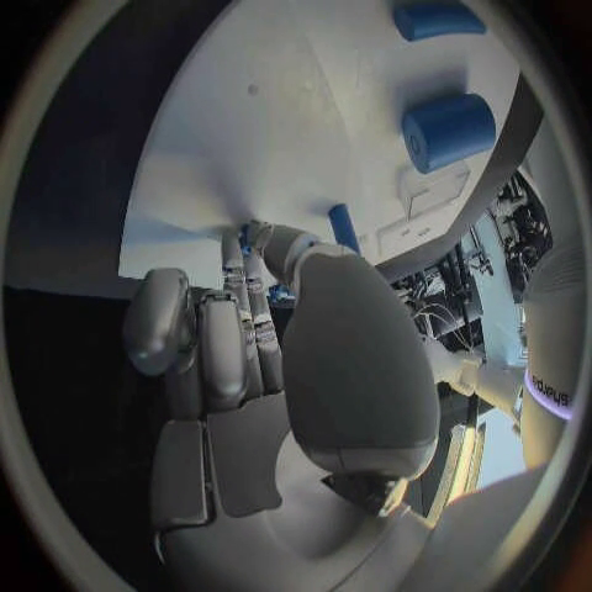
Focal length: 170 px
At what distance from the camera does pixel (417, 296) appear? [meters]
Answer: 1.222
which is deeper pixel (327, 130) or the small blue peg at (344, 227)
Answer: small blue peg at (344, 227)
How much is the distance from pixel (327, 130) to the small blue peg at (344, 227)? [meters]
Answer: 0.059
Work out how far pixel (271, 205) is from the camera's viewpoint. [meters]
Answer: 0.116
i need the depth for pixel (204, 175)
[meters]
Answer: 0.076
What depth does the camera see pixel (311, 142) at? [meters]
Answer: 0.079
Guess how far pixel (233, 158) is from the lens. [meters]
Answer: 0.074
